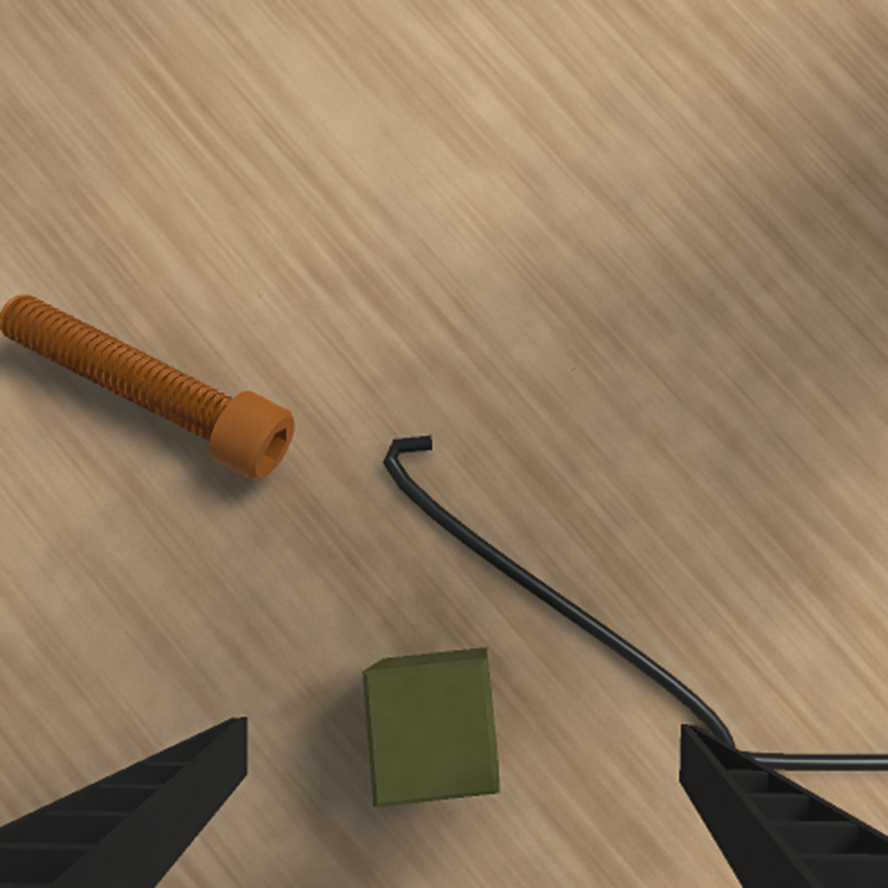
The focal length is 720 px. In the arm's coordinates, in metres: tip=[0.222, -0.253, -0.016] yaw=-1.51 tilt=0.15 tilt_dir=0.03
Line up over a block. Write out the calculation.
Block: at (431, 728)
Going straight down, the gripper lands at: (469, 718)
Offset right in the picture ≈ -0.010 m
Offset up in the picture ≈ -0.002 m
Picture right, in the arm's axes = (cos(yaw), sin(yaw)) = (cos(-1.51), sin(-1.51)) = (0.061, -0.998)
Picture up, in the arm's axes = (-sin(yaw), cos(yaw)) = (0.998, 0.061)
Move = offset right × picture right + offset up × picture up = -0.010 × (0.061, -0.998) + (-0.002) × (0.998, 0.061) = (-0.003, 0.010) m
New position = tip + move = (0.222, -0.253) + (-0.003, 0.010) = (0.219, -0.243) m
Length of the move = √((-0.003)² + 0.010²) = 0.010 m
Already lined up (within 0.02 m)? 0.010 < 0.02, so yes
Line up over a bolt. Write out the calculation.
Bolt: at (155, 386)
Going straight down, the gripper lands at: (469, 718)
Offset right in the picture ≈ -0.099 m
Offset up in the picture ≈ 0.095 m
Picture right, in the arm's axes = (cos(yaw), sin(yaw)) = (cos(-1.51), sin(-1.51)) = (0.061, -0.998)
Picture up, in the arm's axes = (-sin(yaw), cos(yaw)) = (0.998, 0.061)
Move = offset right × picture right + offset up × picture up = -0.099 × (0.061, -0.998) + 0.095 × (0.998, 0.061) = (0.089, 0.105) m
New position = tip + move = (0.222, -0.253) + (0.089, 0.105) = (0.311, -0.148) m
Length of the move = √(0.089² + 0.105²) = 0.138 m
Already lined up (within 0.02 m)? 0.138 ≥ 0.02, so no
